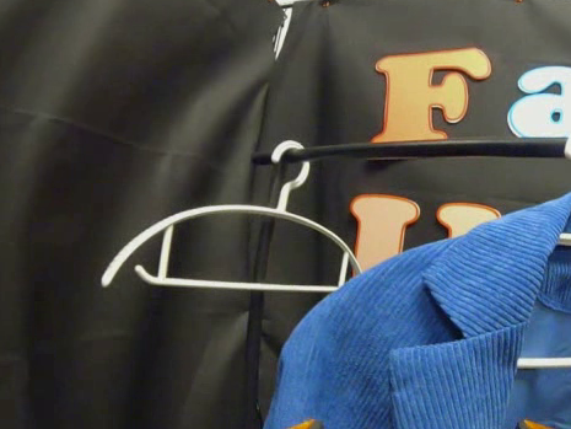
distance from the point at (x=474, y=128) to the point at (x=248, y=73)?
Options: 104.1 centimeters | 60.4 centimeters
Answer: 60.4 centimeters
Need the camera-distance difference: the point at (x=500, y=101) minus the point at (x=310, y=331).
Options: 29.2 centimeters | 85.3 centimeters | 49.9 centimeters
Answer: 49.9 centimeters
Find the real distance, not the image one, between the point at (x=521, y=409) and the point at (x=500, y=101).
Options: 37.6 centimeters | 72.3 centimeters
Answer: 72.3 centimeters
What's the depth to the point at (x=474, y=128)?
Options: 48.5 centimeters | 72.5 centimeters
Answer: 72.5 centimeters
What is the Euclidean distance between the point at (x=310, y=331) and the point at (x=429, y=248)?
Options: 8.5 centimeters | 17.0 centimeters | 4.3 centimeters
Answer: 8.5 centimeters
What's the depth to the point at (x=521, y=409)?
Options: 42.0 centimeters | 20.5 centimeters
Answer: 20.5 centimeters
